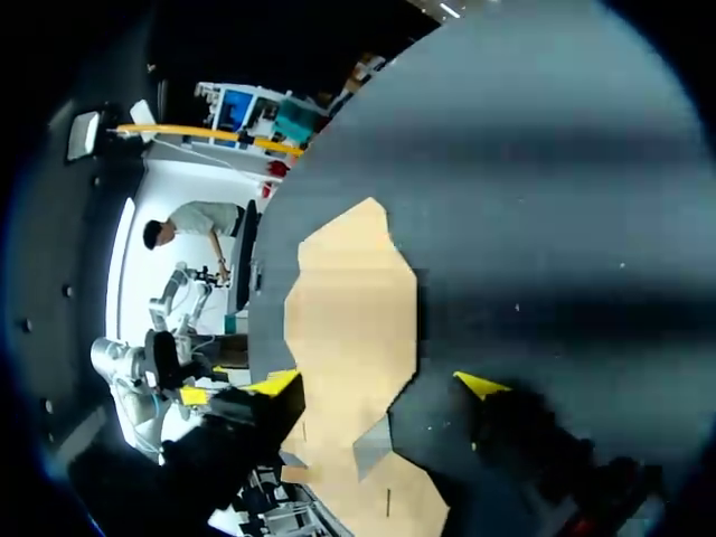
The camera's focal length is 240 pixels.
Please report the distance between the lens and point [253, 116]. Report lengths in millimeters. The camera is 2056mm from point [253, 116].
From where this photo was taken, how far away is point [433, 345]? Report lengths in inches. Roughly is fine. I'd say 6in.
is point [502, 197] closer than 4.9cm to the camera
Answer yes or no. no
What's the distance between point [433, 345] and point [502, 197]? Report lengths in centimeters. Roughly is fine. Straight line: 10cm.
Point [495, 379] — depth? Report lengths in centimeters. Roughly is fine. I'd say 11cm.
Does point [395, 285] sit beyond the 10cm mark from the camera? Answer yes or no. yes
